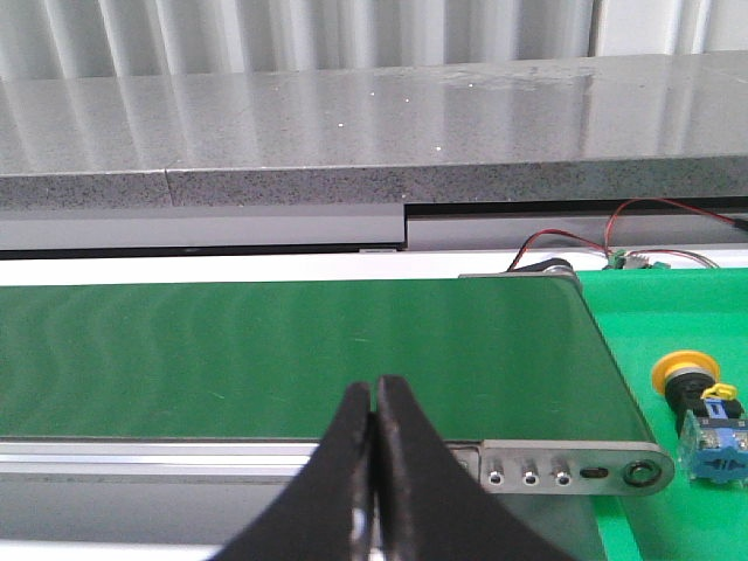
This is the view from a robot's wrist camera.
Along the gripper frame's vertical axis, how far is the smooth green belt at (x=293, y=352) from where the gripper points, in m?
Shift 0.088 m down.
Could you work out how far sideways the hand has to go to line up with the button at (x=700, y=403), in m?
For the button at (x=700, y=403): 0.181 m right.
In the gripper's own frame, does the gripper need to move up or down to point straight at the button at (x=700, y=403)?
You'd move down.
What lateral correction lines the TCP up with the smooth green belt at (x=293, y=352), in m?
0.047 m left, roughly.
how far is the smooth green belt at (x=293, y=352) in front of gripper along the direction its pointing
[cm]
About 18.9 cm along the axis.
